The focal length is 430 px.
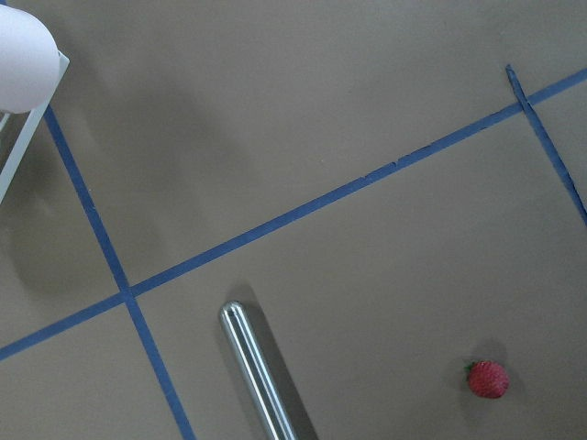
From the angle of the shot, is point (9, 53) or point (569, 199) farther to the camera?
point (569, 199)

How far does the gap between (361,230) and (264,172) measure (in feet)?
0.336

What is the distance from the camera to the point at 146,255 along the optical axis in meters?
0.379

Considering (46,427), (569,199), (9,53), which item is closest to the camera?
(9,53)

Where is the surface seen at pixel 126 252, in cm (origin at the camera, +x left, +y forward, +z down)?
(14.9, 37.9, 2.7)

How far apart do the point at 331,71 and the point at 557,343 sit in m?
0.318

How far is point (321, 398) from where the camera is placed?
36.9 cm

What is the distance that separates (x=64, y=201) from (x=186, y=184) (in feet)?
0.361

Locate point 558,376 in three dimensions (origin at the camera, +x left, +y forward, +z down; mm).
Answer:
(-232, 373, 135)

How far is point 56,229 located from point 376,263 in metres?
0.287

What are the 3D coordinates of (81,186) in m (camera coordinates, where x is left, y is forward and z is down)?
(0.192, 0.385, -0.033)

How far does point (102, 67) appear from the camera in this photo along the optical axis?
0.396 m

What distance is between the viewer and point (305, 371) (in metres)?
0.371

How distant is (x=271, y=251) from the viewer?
0.381m

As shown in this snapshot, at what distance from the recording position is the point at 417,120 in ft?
1.296

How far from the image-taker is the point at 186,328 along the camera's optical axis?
37.4 cm

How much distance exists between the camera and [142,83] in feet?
1.296

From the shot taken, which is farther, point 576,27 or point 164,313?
point 576,27

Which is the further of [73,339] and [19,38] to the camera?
[73,339]

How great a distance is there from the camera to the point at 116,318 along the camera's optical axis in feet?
1.226

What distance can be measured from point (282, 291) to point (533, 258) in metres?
0.227

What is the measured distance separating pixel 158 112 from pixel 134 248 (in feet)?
0.416

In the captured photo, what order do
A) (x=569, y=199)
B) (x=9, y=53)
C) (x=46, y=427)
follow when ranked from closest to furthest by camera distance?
(x=9, y=53) → (x=46, y=427) → (x=569, y=199)
